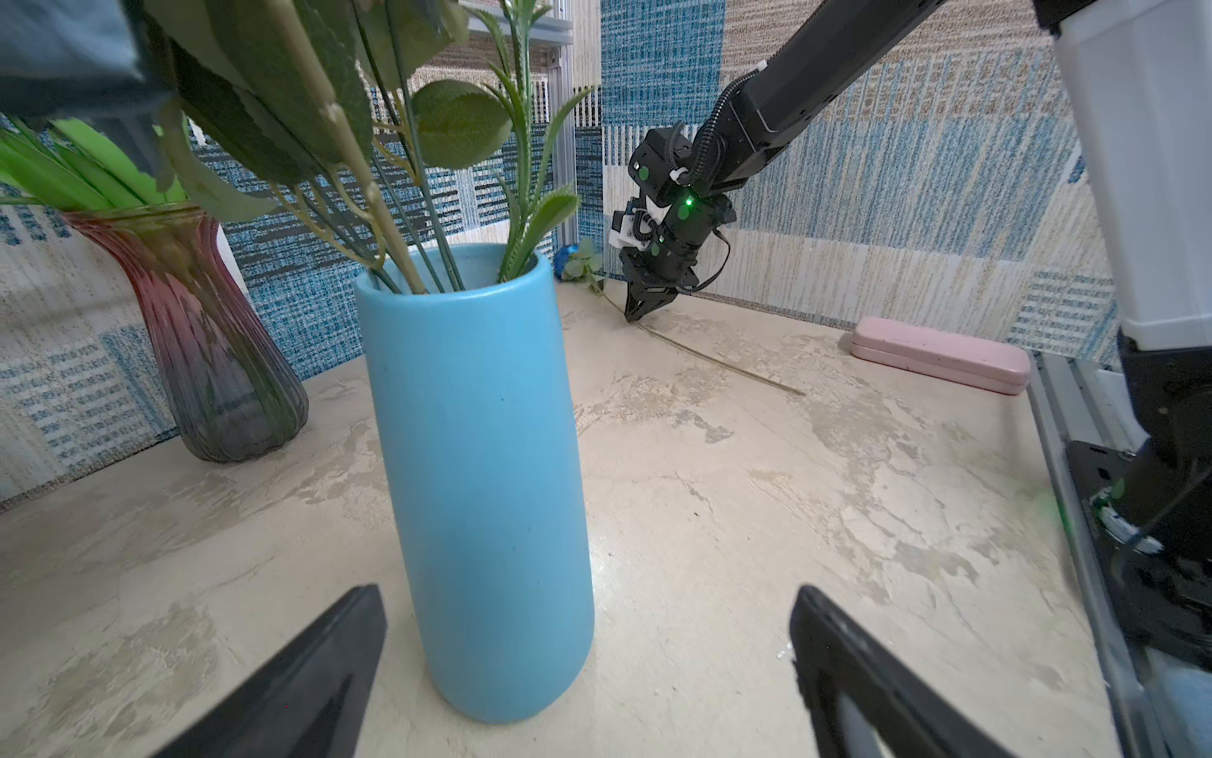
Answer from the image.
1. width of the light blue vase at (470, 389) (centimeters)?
Approximately 7.8 cm.
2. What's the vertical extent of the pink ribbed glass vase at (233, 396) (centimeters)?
I'd say 21.0 cm.
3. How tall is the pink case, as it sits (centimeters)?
I'd say 2.9 cm.
